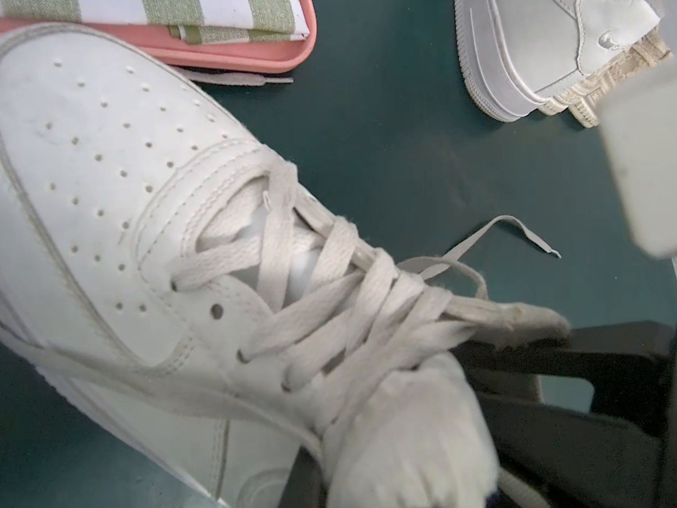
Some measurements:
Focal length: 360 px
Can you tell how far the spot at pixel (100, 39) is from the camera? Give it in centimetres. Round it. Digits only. 12
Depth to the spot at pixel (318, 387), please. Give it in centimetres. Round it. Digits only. 9
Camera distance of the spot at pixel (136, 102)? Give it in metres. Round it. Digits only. 0.11
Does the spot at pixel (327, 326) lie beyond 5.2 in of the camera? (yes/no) No.
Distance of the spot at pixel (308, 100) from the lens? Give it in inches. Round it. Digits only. 8
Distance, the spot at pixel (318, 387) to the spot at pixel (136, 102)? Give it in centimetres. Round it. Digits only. 10
